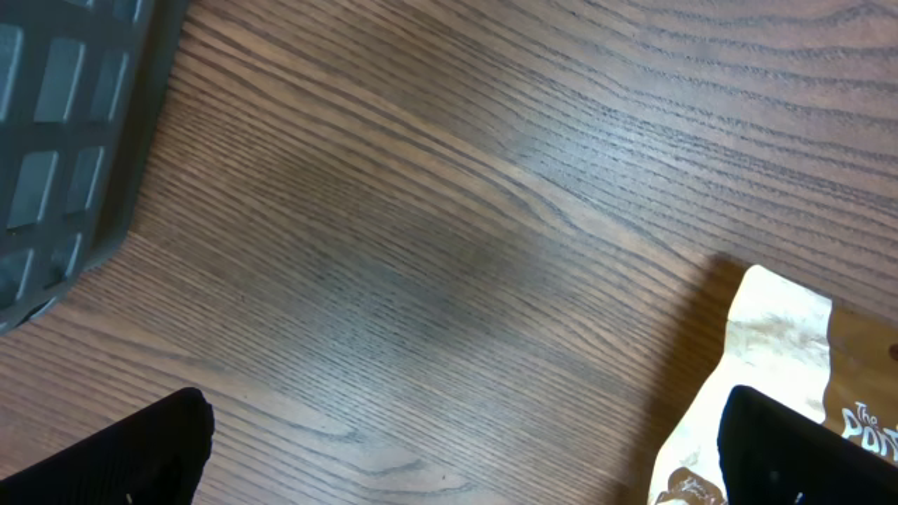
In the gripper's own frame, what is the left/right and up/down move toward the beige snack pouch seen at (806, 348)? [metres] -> 0.169 m right; 0.063 m down.
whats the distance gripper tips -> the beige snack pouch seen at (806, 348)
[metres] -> Approximately 0.207 m.
